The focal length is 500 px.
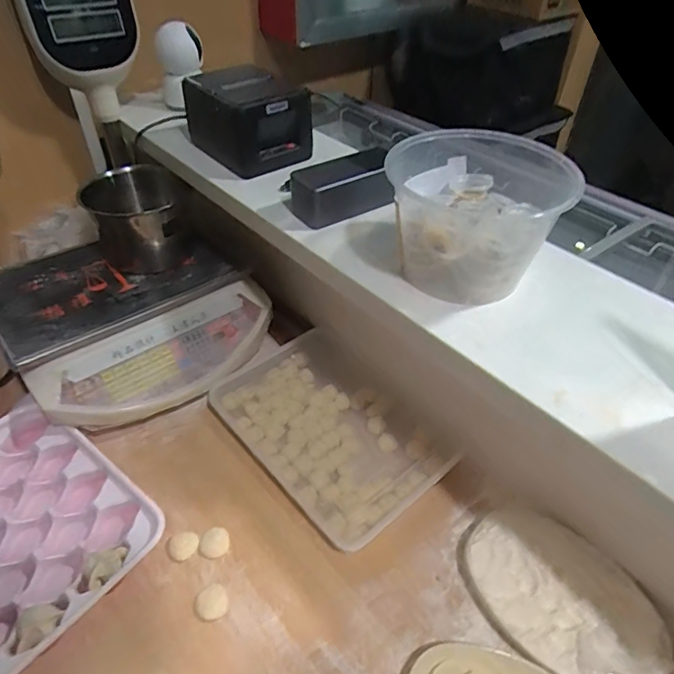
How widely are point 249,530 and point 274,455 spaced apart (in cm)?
9.3

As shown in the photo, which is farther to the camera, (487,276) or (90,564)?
(90,564)

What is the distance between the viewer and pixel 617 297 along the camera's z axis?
478 mm

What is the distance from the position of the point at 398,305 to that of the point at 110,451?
43.3cm

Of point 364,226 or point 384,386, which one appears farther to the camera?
point 384,386

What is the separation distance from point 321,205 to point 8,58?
0.495m

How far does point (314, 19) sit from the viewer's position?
51.26 inches

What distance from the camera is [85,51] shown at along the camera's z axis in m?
0.698

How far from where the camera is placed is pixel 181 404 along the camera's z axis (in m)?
0.669

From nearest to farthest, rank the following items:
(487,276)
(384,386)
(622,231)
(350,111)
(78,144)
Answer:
1. (487,276)
2. (384,386)
3. (78,144)
4. (622,231)
5. (350,111)

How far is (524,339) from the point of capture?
1.460 feet

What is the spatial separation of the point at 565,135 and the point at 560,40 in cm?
36.3

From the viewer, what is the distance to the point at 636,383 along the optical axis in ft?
1.339

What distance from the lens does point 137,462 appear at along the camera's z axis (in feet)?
2.087

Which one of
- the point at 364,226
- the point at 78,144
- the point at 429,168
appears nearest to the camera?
the point at 429,168

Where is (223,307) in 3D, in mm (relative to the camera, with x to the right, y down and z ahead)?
(-163, -43, 724)

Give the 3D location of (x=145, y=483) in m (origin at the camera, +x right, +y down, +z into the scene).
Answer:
(-0.234, 0.178, 0.614)

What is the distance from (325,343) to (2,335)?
421mm

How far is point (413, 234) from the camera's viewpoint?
45.9 centimetres

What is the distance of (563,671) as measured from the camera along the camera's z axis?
0.460 m

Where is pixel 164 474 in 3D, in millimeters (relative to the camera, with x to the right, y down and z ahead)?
(-213, 169, 621)

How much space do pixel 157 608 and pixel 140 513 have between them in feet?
0.321

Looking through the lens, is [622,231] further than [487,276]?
Yes
